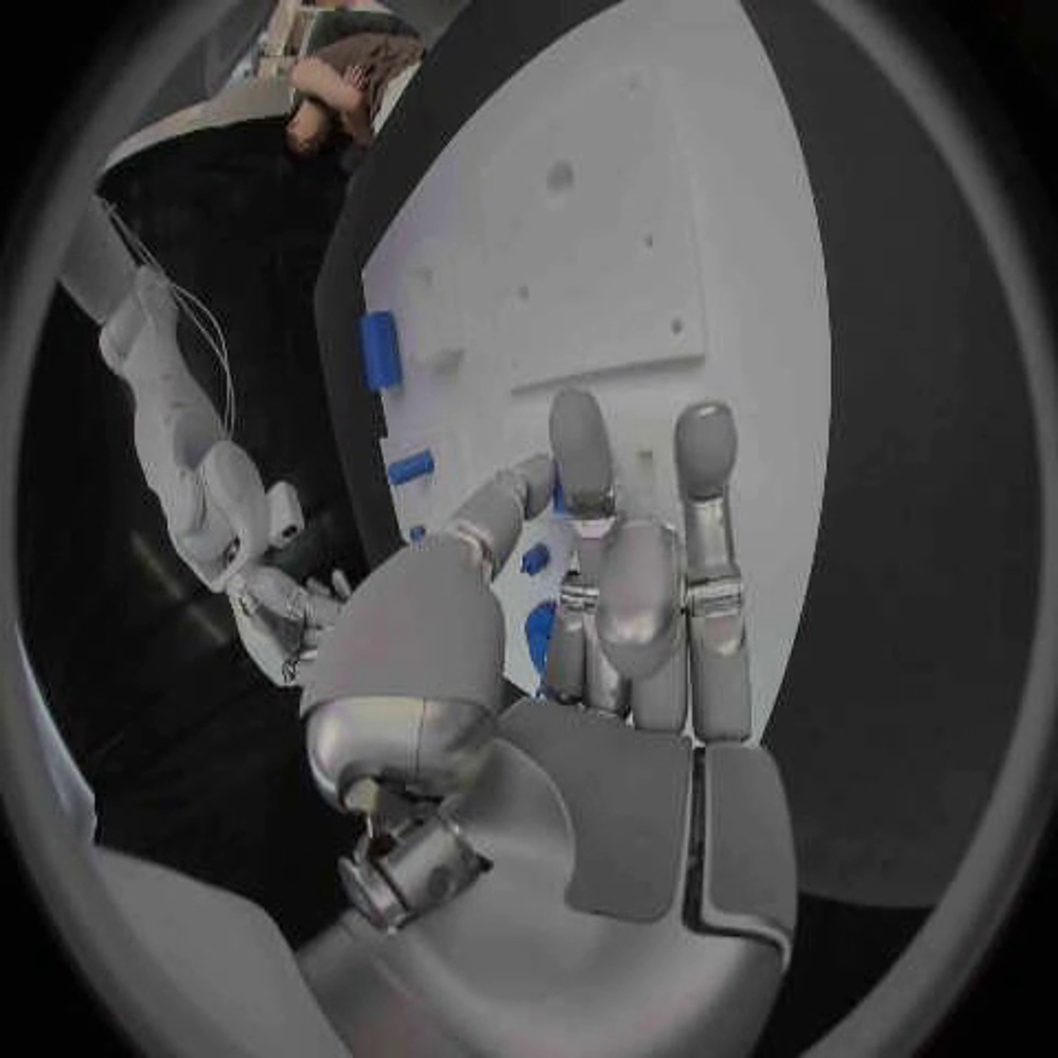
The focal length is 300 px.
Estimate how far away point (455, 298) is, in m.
0.17
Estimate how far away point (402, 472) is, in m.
0.21
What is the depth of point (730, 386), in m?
0.10
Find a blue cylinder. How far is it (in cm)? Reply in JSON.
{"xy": [380, 347], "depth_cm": 22.5}
